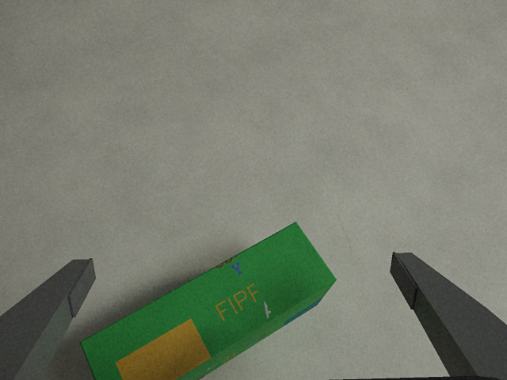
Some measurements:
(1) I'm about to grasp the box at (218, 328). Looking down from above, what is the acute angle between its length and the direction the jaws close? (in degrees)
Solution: 30 deg
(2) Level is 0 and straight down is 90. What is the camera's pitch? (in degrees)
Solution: 62 deg
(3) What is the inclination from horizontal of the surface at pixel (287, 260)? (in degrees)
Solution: 0 deg
